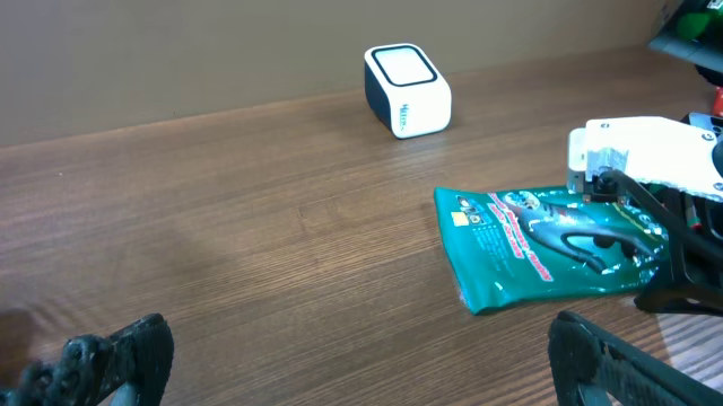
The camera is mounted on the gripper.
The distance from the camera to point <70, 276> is 31.0 cm.
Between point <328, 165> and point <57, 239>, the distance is 27.9 cm.
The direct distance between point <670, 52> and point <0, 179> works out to 63.3 cm.
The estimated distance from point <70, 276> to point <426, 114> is 41.1 cm.
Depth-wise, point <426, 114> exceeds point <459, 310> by 19.8 cm.
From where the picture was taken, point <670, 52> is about 17.8 cm away.
